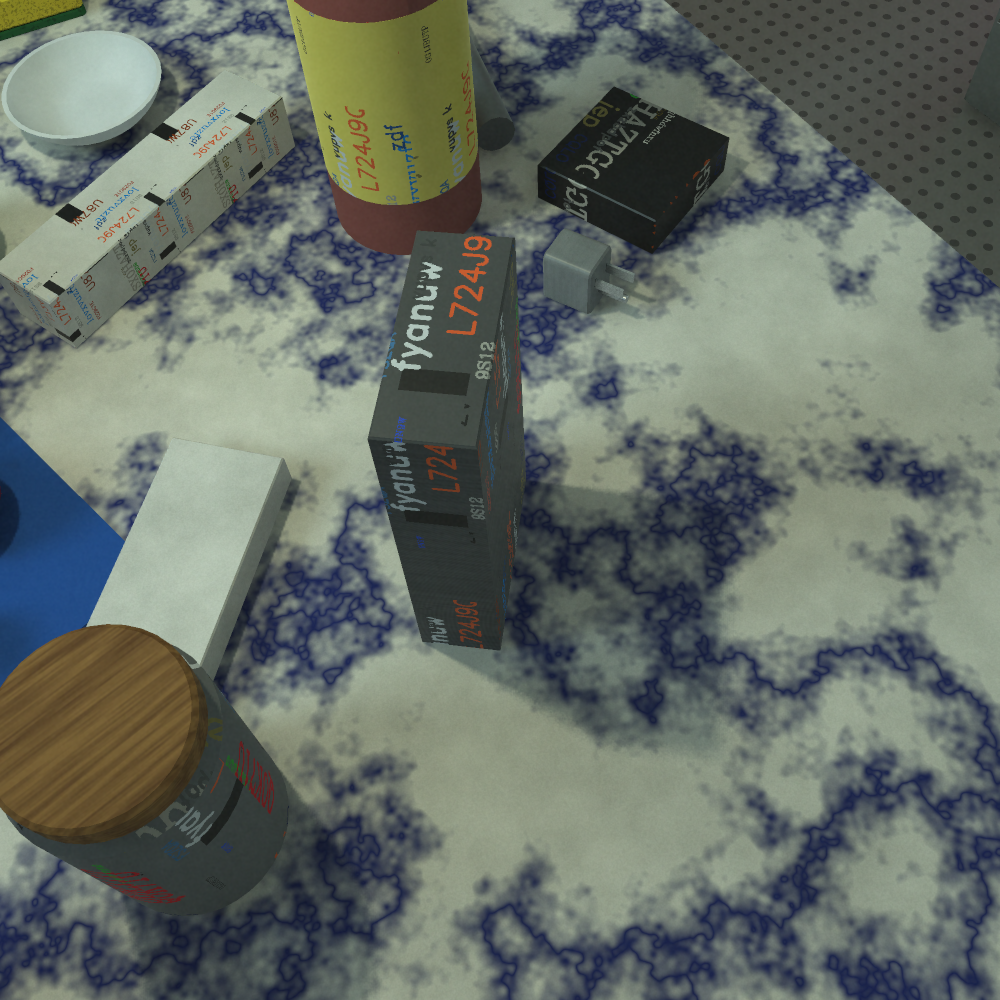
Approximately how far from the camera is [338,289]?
0.631 m

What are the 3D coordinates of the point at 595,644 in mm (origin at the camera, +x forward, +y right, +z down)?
(516, 45, 68)

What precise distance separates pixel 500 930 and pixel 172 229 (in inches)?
16.69

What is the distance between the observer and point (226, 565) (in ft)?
1.711

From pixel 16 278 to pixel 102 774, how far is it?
0.343 m

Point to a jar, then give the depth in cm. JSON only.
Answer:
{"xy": [138, 771], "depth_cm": 35.6}

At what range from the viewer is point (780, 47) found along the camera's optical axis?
1.969 m

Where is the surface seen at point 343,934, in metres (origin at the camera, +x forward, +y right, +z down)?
(0.457, -0.065, 0.180)

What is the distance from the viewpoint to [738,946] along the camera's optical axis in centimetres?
44.8

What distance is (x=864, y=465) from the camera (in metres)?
0.558

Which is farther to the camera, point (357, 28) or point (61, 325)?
point (61, 325)

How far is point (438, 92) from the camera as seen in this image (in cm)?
55.5

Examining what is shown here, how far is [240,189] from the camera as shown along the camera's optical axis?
667mm

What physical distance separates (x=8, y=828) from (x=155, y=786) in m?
0.177

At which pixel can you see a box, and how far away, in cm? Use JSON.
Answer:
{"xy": [146, 208], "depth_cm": 61.6}

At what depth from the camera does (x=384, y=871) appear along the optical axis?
0.469 m

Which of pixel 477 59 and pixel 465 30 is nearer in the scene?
pixel 465 30

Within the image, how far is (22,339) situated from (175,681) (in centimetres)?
33.6
